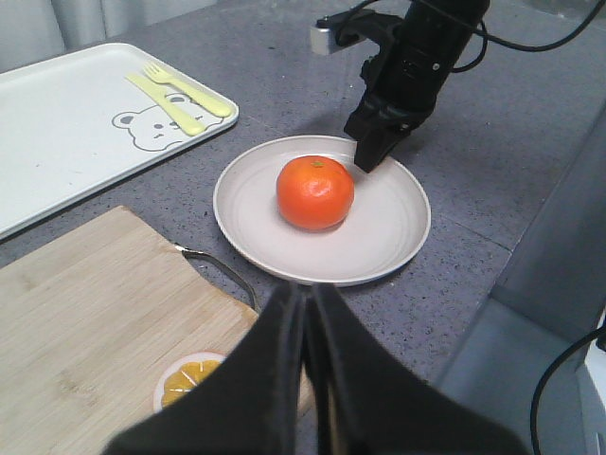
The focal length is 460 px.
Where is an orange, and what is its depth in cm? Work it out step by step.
Location: (314, 185)
Edges: (276, 192), (353, 192)
Span in the image = 353 − 276 = 77 px
Real span ≈ 7.0 cm
Depth = focal length × real span / span in the image = 460 × 7.0 / 77 = 41.8 cm
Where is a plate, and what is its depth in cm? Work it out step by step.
Location: (383, 231)
Edges: (214, 204), (430, 216)
Span in the image = √((430 − 214)² + (216 − 204)²) = 216 px
Real span ≈ 19.4 cm
Depth = focal length × real span / span in the image = 460 × 19.4 / 216 = 41.3 cm
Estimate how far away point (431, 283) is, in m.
0.40
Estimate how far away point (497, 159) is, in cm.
53.6
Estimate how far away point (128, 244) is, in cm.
38.4
